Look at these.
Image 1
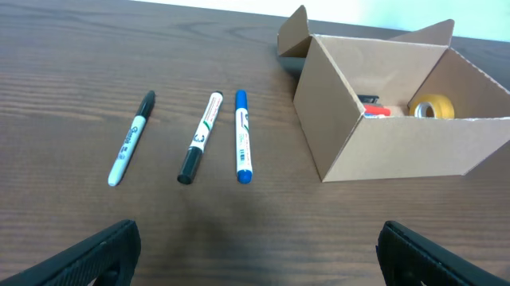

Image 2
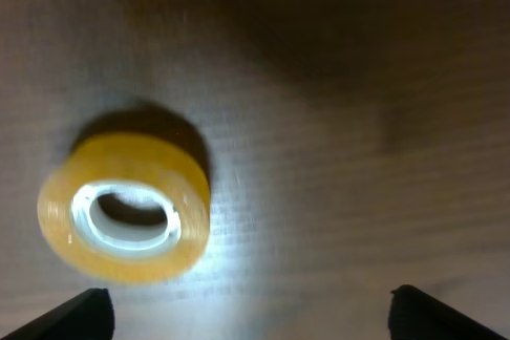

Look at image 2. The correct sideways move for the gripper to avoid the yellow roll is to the right.
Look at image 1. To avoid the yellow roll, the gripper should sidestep left.
